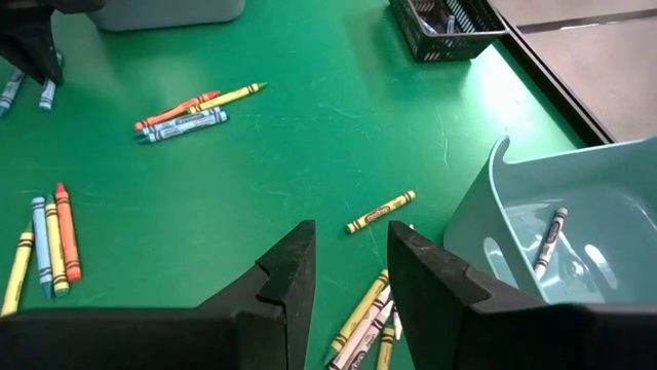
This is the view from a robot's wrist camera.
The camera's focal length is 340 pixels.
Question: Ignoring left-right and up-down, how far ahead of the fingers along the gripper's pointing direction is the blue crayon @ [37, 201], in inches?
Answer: About 6.3in.

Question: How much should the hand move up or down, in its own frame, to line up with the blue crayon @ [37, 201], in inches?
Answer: Shift 2.3in down.

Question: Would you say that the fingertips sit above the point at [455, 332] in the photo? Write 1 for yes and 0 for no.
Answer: 1.

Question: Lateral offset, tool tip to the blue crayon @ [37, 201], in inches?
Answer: 10.1in left, more or less.

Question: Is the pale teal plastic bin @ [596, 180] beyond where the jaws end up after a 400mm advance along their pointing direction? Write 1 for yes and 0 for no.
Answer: 0

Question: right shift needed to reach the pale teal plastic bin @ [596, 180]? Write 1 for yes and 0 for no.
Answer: 1

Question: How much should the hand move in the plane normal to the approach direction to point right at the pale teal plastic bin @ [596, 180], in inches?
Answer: Move the gripper 10.8in right and 2.5in down.

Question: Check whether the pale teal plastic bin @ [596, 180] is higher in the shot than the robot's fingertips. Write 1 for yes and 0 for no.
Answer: 1.

